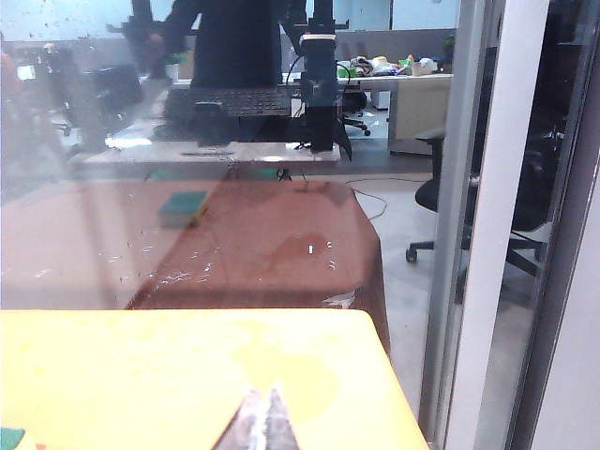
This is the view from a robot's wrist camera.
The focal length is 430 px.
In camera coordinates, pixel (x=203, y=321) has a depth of 497 millimetres.
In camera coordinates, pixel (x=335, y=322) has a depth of 492 millimetres.
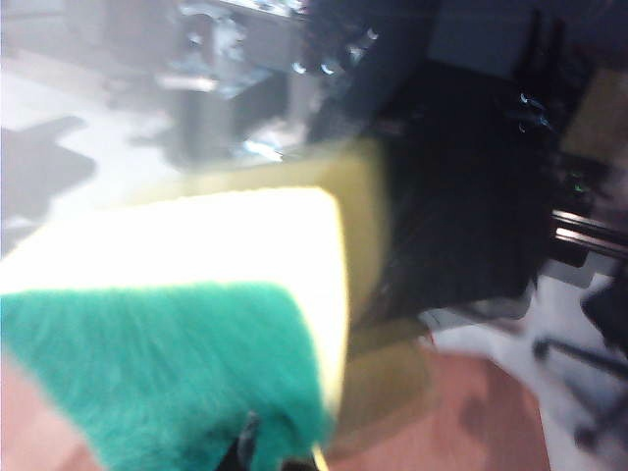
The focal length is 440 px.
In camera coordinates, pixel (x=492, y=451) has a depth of 582 millimetres.
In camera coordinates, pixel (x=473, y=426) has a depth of 608 millimetres.
